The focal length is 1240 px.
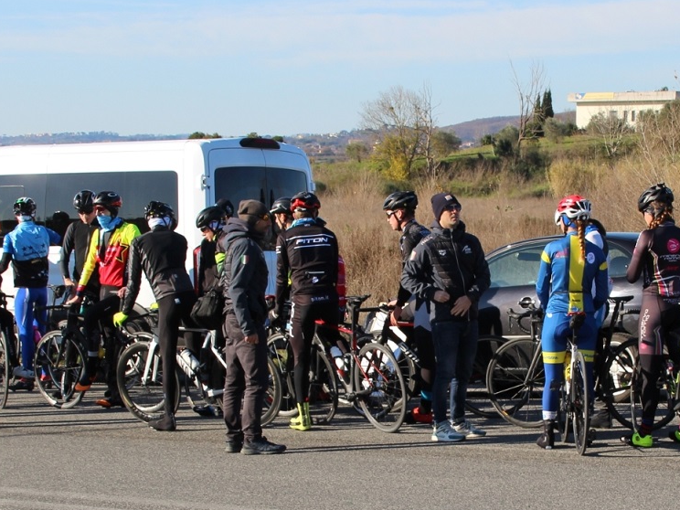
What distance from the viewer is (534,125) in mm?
61714

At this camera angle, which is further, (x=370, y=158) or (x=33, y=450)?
(x=370, y=158)

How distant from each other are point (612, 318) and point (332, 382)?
8.30 ft

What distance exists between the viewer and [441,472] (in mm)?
8519

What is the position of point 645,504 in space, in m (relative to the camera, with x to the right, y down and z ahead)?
(1.84, 1.50, 7.35)

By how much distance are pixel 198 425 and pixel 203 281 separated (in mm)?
1313

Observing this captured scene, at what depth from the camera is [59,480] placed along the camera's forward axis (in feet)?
28.1

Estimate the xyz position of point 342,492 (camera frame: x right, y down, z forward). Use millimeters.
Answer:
(15, 1518, 7946)

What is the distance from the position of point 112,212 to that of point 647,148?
15762mm

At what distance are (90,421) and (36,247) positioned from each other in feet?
7.57

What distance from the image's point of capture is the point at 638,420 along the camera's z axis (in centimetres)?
933

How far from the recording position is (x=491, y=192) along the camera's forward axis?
153 ft

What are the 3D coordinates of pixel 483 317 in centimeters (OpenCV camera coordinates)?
(140, 61, 1207)

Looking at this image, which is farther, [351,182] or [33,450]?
[351,182]

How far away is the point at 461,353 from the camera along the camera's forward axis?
32.8 feet

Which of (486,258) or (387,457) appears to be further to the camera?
(486,258)

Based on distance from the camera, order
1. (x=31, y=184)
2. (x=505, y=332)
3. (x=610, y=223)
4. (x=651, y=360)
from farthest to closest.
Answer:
(x=610, y=223), (x=31, y=184), (x=505, y=332), (x=651, y=360)

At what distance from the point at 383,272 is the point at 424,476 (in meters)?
14.2

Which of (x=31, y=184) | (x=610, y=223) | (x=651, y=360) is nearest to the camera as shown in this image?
(x=651, y=360)

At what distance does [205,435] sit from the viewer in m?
10.5

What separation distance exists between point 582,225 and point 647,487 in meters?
2.22

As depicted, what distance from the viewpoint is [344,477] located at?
845cm

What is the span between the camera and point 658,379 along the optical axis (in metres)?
9.37
